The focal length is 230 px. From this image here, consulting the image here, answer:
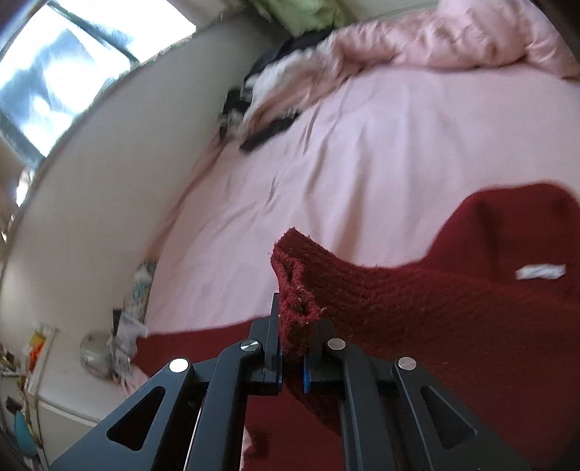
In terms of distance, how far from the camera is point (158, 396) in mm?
43

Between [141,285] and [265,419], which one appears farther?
[141,285]

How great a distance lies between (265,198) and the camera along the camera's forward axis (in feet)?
1.509

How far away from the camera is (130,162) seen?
0.627m

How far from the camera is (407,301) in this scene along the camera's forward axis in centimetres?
10.9

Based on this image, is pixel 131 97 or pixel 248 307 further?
pixel 131 97

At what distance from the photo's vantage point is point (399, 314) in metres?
0.107

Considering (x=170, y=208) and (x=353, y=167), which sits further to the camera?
(x=170, y=208)

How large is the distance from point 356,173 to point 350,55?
546 millimetres

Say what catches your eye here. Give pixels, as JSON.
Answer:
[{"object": "crumpled pink duvet", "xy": [438, 42]}, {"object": "bright window", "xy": [68, 71]}, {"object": "white label", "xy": [540, 272]}]

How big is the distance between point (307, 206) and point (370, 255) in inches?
5.66

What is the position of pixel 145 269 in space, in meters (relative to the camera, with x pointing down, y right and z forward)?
(0.101, -0.449, 0.599)

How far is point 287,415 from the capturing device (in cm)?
17.3

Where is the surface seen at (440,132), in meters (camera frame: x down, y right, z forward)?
(-0.162, 0.231, 0.269)

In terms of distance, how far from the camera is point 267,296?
0.304 meters

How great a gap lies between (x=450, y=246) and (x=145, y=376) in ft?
1.975

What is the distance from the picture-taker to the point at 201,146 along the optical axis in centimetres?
82.1

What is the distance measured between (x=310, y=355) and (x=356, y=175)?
306 millimetres
